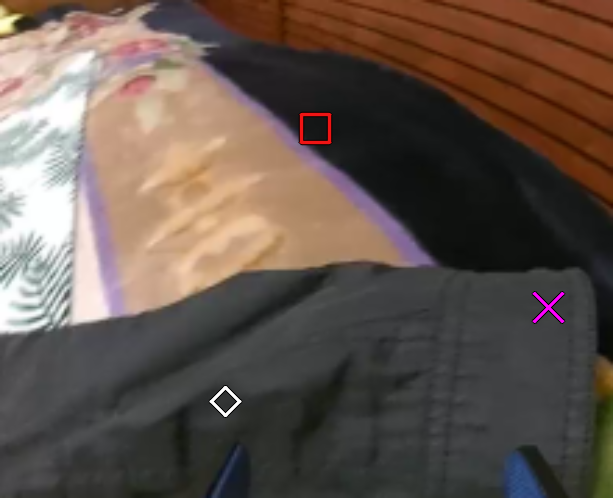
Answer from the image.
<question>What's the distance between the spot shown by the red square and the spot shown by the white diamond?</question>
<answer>22.6 centimetres.</answer>
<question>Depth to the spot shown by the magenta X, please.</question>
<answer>15.0 centimetres.</answer>
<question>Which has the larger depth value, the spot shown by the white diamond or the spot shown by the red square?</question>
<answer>The spot shown by the red square.</answer>
